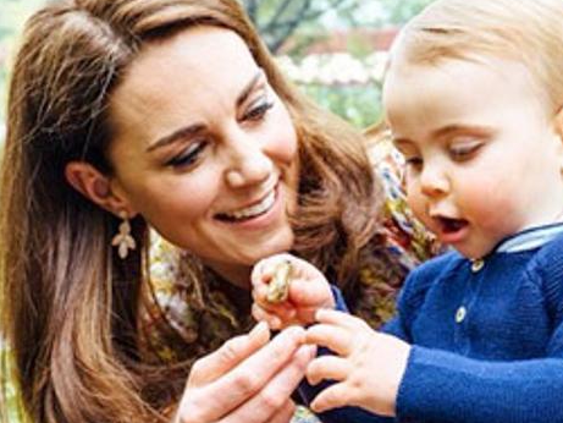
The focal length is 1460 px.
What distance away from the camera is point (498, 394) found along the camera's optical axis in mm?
1356

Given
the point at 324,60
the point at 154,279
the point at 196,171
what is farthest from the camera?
the point at 324,60

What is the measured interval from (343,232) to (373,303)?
0.13 metres

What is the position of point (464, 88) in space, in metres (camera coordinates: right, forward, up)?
(0.19, 1.52, 0.13)

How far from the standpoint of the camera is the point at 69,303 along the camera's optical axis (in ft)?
6.69

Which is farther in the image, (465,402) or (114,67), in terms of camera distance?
(114,67)

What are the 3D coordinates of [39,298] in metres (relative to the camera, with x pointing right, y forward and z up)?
(-0.34, 2.07, -0.12)

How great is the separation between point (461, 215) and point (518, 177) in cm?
7

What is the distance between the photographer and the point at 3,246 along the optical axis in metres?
2.08

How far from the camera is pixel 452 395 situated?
4.46ft

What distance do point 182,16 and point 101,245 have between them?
38cm

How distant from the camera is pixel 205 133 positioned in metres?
1.86

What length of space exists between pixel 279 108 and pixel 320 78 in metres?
7.54

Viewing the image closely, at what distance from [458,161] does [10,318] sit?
0.80 m

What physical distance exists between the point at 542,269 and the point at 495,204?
85mm

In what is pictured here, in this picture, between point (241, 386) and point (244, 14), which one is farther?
point (244, 14)

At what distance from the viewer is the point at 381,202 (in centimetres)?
211

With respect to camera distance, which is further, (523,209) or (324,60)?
(324,60)

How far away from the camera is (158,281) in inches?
86.3

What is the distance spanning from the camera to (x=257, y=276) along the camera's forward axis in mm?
1576

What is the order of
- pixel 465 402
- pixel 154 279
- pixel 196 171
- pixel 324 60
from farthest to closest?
1. pixel 324 60
2. pixel 154 279
3. pixel 196 171
4. pixel 465 402

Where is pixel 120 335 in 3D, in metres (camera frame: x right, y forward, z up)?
(-0.23, 2.11, -0.18)

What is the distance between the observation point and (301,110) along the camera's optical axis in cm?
214
